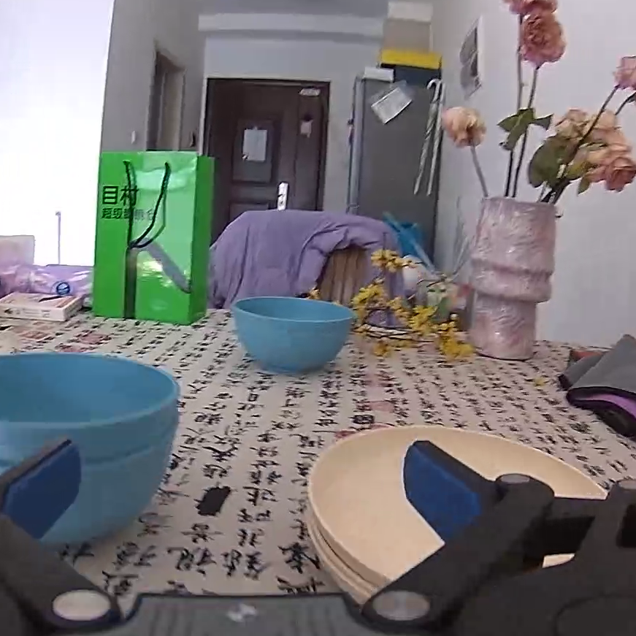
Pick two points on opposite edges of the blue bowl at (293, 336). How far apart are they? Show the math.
True size ≈ 12.5 cm
Edge pixels: (237, 335), (347, 335)
Size in pixels = 347 - 237 = 110 px
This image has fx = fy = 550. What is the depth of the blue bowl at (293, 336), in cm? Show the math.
Depth = focal length × true size / size in pixels = 550 × 12.5 / 110 = 62.5 cm
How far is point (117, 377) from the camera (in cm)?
35.6
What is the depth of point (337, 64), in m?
4.586
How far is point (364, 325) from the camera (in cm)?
80.2
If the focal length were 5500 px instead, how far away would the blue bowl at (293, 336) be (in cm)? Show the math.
Depth = focal length × true size / size in pixels = 5500 × 12.5 / 110 = 625.0 cm
